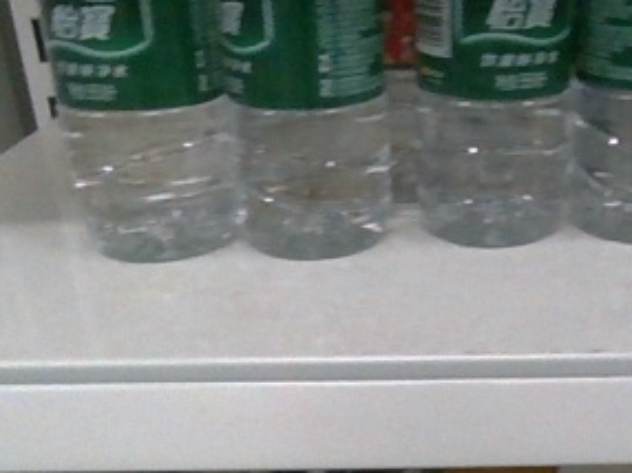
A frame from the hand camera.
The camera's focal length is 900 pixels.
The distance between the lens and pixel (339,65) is 33.3 centimetres.
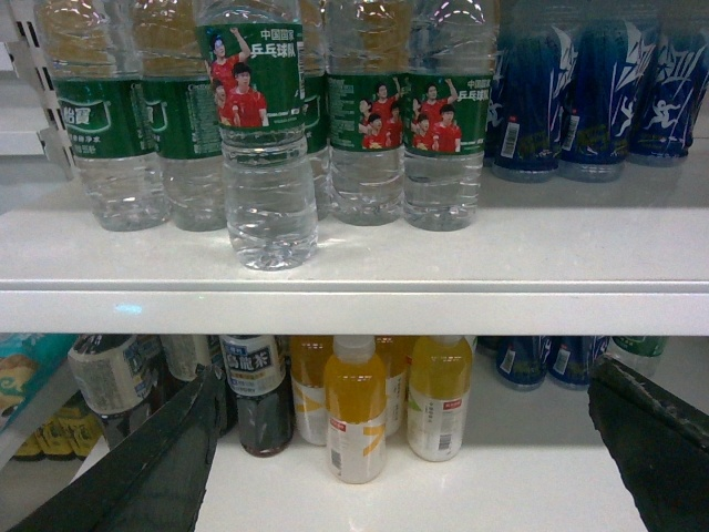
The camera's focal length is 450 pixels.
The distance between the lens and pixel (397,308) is 28.9 centimetres.
